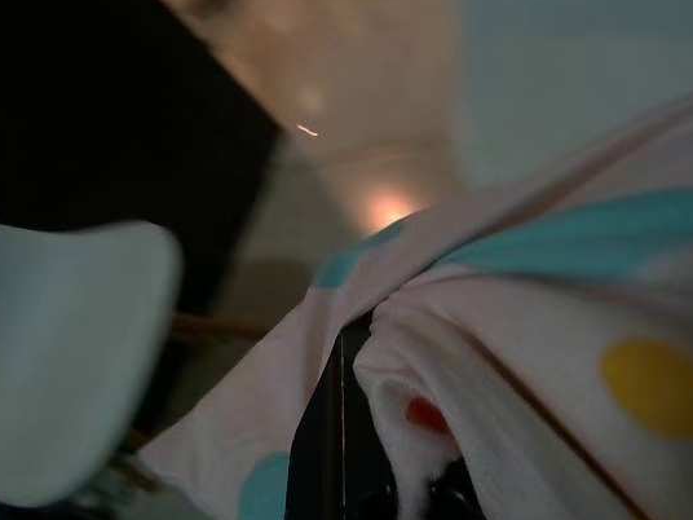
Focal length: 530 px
Need to know if the point at (221, 453) is further from the camera than the point at (526, 465). (Y/N)
Y
Estimate the distance from the camera to the point at (129, 296). Use centimetres.
78.4 centimeters
Which is nearest the camera out of the point at (91, 260) and the point at (305, 422)?
the point at (305, 422)
How far does the camera sit from the point at (517, 302), in centimetres?
7.3 centimeters
i need the depth for the point at (499, 290)
Use centimetres.
7.8 centimeters
